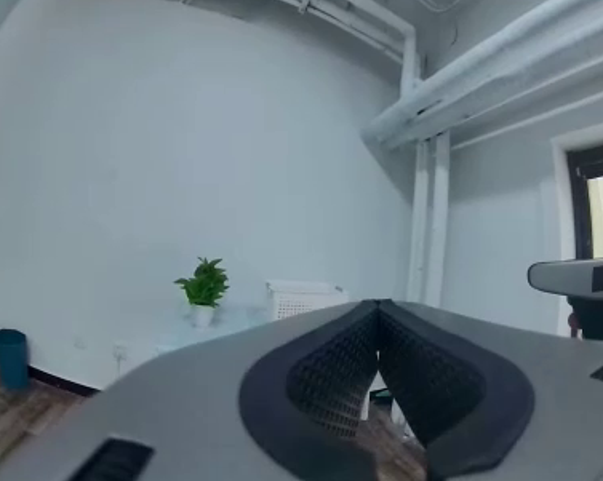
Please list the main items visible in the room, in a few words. Potted plant, bin, white chair, pipes, window
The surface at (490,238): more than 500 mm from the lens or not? Yes.
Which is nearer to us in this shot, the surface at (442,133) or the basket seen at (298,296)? The closer one is the basket seen at (298,296).
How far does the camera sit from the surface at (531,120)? The depth is 789 mm.
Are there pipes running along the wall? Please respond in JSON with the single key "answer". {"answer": "yes"}
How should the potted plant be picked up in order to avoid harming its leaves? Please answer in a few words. Grip the pot gently, keeping it upright.
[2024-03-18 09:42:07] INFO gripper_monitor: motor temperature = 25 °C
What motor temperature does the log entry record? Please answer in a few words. 25 °C
